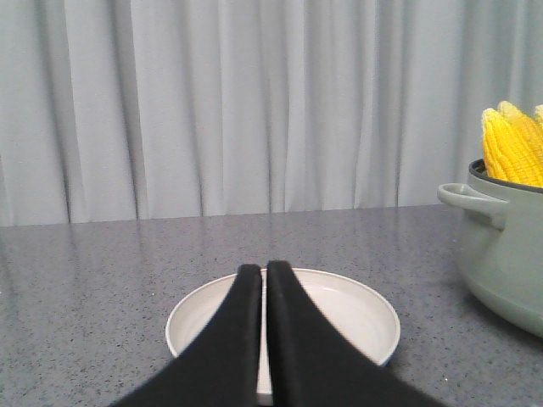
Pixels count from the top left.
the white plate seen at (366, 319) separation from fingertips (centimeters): 28.6
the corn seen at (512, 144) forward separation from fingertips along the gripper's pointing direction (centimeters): 29.1
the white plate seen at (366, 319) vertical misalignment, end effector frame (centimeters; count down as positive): 17.7
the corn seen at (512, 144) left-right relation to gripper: right
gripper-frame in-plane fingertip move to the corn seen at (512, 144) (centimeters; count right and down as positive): [24.6, 4.3]
